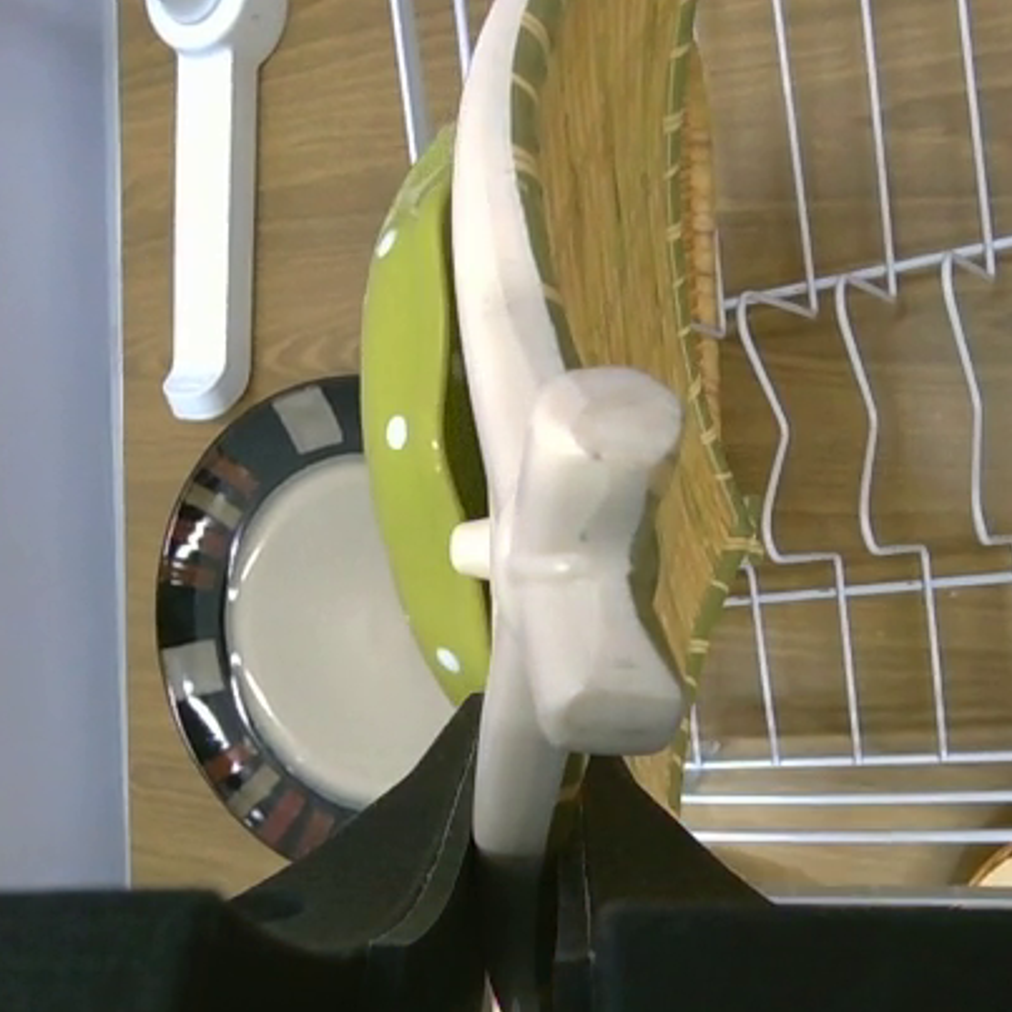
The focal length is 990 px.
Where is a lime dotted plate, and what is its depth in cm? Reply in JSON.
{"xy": [415, 413], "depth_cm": 20.4}
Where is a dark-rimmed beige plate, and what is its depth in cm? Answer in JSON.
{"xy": [292, 649], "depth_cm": 45.7}
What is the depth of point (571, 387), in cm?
6.7
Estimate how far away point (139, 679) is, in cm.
51.2
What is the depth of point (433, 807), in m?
0.10
